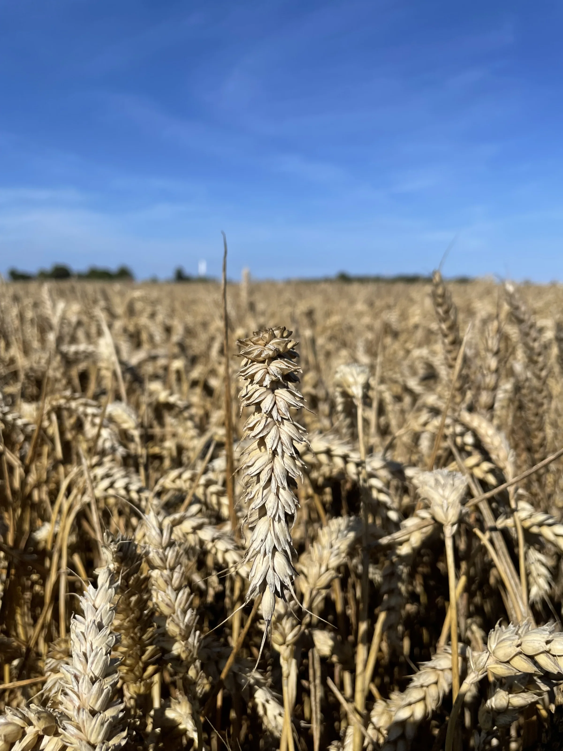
Depth estimate for the thin dry stalk at [228, 392], please. (Unit: metres) Digits only.
=> 0.283
